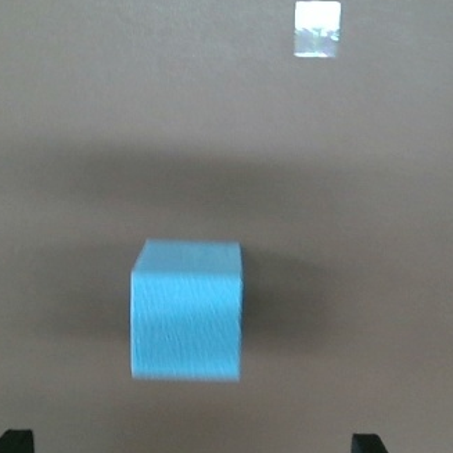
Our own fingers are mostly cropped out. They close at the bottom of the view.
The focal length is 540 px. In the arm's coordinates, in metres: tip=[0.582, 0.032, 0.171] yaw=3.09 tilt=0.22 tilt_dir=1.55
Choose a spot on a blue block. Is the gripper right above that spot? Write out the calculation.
Blue block: pixel (186, 281)
Where the gripper would land: (206, 297)
Error right in the picture ≈ -0.010 m
Error up in the picture ≈ 0.007 m
Picture right, in the arm's axes = (cos(yaw), sin(yaw)) = (cos(3.09), sin(3.09)) = (-0.999, 0.052)
Picture up, in the arm's axes = (-sin(yaw), cos(yaw)) = (-0.052, -0.999)
Move = error right × picture right + error up × picture up = -0.010 × (-0.999, 0.052) + 0.007 × (-0.052, -0.999) = (0.010, -0.008) m
Target = tip + move = (0.582, 0.032) + (0.010, -0.008) = (0.592, 0.024) m
Distance to move = √(0.010² + (-0.008)²) = 0.013 m
Lined up (within 0.02 m)? 0.013 < 0.02, so yes
